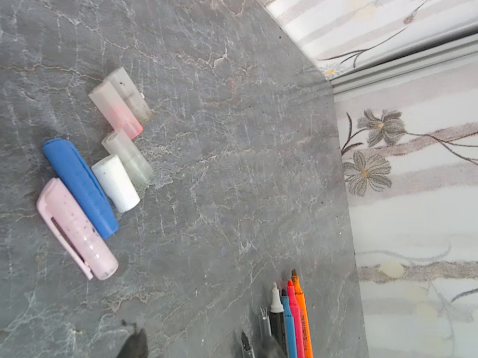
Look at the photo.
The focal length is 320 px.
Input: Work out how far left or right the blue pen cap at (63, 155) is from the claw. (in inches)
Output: Should be 2.8 inches to the left.
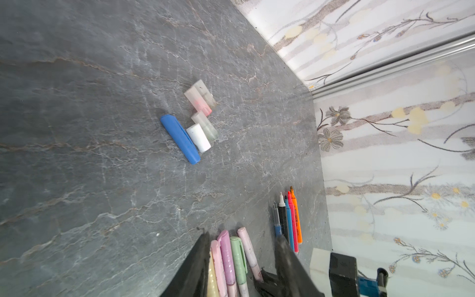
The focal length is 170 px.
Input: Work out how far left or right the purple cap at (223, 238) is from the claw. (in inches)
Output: Should be 0.8 inches to the left.
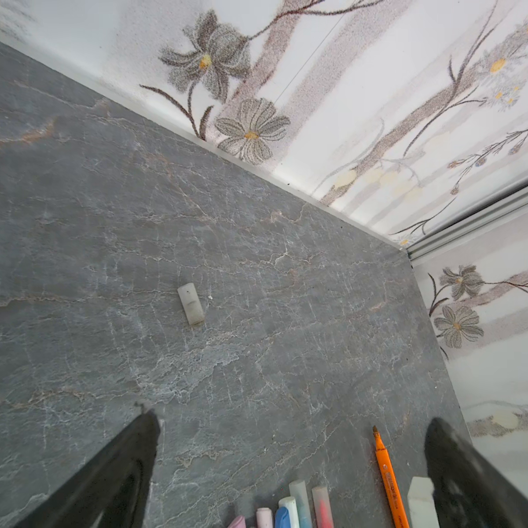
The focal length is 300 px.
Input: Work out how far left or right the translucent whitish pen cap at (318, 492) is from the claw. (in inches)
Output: Should be 1.2 inches to the right.
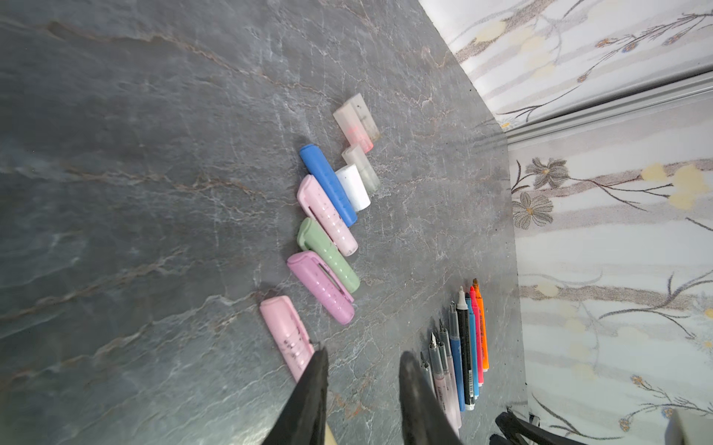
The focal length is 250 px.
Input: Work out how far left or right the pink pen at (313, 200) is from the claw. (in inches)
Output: Should be 1.2 inches to the left.
